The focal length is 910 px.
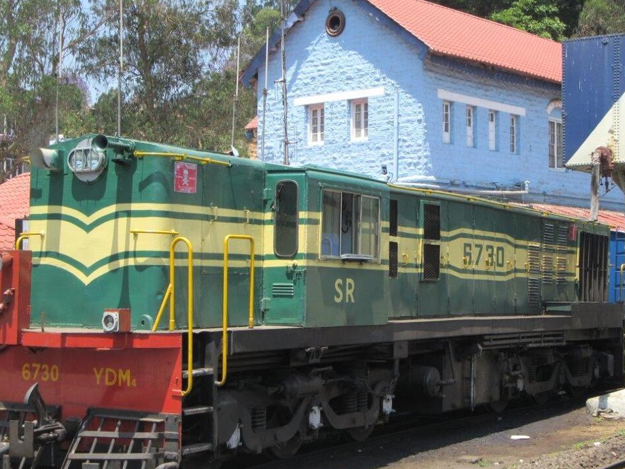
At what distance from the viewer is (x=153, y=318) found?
872cm

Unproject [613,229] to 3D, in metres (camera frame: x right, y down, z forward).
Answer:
(6.20, -0.11, 18.50)

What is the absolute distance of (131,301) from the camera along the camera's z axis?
8786mm

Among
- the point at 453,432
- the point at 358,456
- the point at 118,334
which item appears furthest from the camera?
the point at 453,432

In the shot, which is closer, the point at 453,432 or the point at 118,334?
the point at 118,334

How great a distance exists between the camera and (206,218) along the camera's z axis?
9.25 meters

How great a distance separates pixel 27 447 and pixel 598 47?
1106cm

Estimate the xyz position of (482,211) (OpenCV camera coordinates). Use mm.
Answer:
(2577, -348, 13706)

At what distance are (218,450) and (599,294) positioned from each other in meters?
10.9

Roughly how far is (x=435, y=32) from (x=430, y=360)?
1427 cm

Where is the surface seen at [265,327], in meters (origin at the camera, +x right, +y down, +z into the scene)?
(-0.49, 0.97, 9.48)

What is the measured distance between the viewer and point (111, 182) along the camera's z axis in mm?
9007

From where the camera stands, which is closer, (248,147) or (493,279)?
(493,279)

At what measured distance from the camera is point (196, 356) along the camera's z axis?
8.74 metres

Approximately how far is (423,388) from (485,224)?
2954 mm

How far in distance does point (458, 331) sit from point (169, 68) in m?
23.0

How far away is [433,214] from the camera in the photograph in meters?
12.5

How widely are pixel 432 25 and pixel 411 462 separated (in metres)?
17.2

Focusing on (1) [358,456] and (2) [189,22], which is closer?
(1) [358,456]

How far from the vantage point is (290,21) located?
26780 millimetres

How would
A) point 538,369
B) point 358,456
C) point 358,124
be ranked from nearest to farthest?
point 358,456 < point 538,369 < point 358,124

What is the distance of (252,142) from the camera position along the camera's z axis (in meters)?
33.5

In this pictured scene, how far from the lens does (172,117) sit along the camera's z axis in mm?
32982
